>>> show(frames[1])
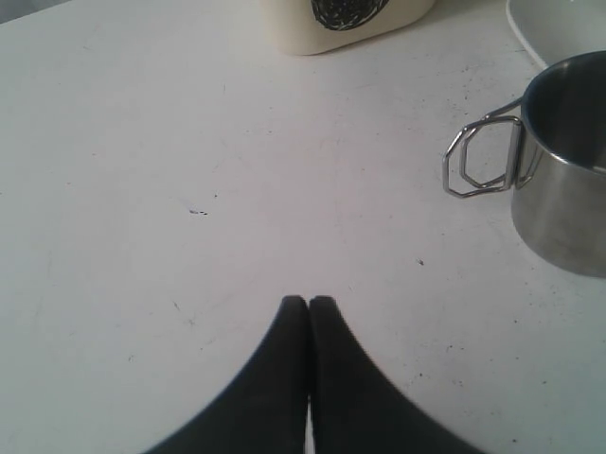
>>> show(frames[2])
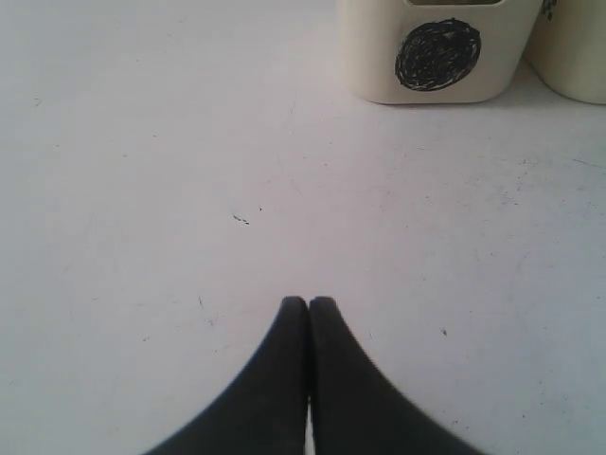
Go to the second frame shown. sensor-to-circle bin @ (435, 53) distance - 38.4 cm
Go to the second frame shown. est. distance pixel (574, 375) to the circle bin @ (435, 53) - 25.8 cm
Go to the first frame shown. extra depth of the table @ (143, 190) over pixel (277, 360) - 26.0 cm
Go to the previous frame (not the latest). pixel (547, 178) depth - 20.3 cm
